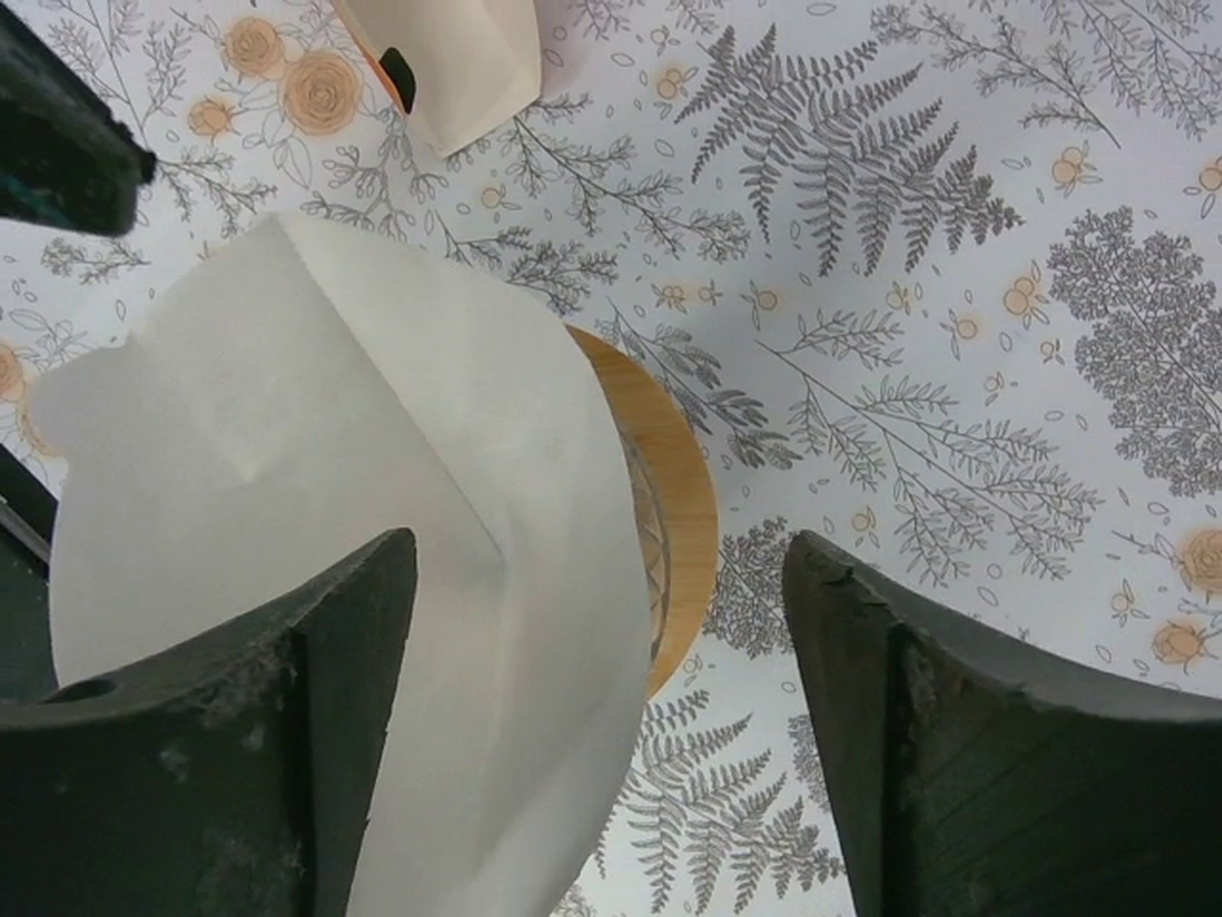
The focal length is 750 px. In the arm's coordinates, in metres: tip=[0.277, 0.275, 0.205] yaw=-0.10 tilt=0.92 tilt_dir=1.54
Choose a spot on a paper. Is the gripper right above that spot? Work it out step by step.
Paper: pixel (333, 386)
Going straight down, the gripper lands at: (597, 549)
Gap right in the picture ≈ -0.043 m
Gap up in the picture ≈ 0.030 m
Picture right, in the arm's axes = (cos(yaw), sin(yaw)) = (cos(-0.10), sin(-0.10)) = (0.995, -0.100)
Picture up, in the arm's axes = (-sin(yaw), cos(yaw)) = (0.100, 0.995)
Move = gap right × picture right + gap up × picture up = -0.043 × (0.995, -0.100) + 0.030 × (0.100, 0.995) = (-0.040, 0.034) m
New position = tip + move = (0.277, 0.275) + (-0.040, 0.034) = (0.237, 0.309) m
Distance to move = √((-0.040)² + 0.034²) = 0.052 m
Lined up (within 0.02 m)? 0.052 ≥ 0.02, so no
